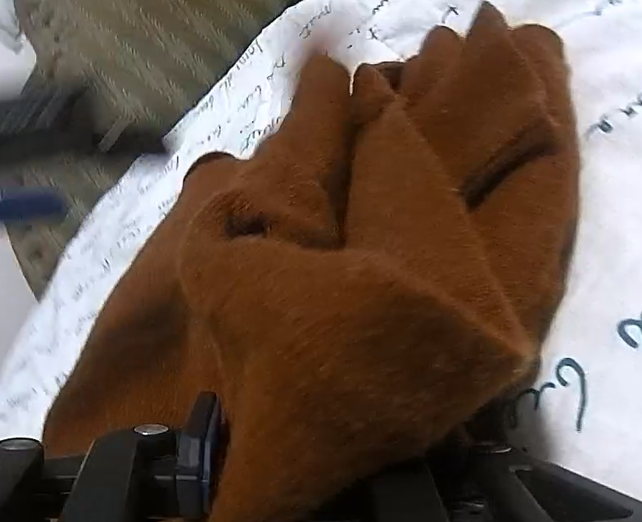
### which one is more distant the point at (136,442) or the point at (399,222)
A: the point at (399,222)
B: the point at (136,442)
A: the point at (399,222)

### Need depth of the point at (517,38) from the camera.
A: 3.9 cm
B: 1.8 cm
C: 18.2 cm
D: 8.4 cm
C: 18.2 cm

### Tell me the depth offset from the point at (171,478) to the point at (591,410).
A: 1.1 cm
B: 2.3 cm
B: 2.3 cm

